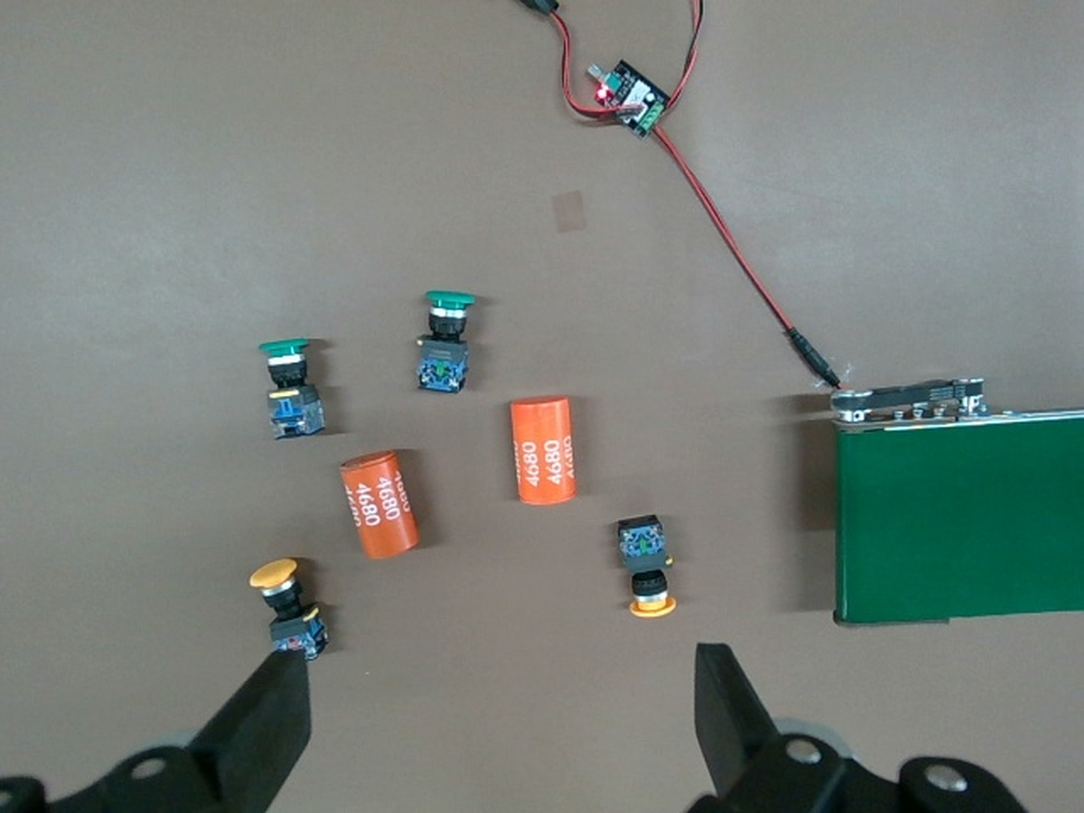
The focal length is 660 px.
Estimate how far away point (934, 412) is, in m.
0.478
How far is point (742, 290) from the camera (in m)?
0.524
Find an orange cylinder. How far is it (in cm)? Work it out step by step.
Pixel: (381, 515)
Edges: (365, 456), (393, 554)
Size in pixels = √((393 - 365)² + (554 - 456)²) = 102 px
Actual size ≈ 8.2 cm
Distance from the camera = focal length · actual size / size in pixels = 660 · 8.2 / 102 = 53.1 cm
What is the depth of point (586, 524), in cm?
56.1
